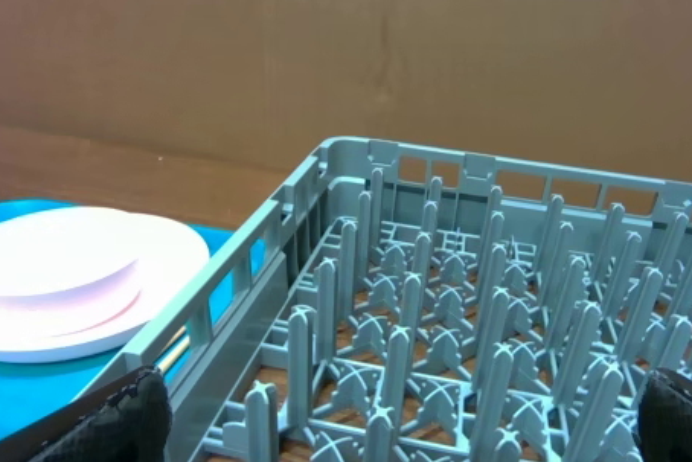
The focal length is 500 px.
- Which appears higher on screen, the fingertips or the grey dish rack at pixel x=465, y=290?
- The grey dish rack at pixel x=465, y=290.
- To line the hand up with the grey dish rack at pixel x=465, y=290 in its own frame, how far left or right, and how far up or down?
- 5.2 centimetres right, then 16.5 centimetres down.
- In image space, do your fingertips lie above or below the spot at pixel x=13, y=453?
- Above.
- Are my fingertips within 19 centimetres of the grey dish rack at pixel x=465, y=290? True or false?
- False.
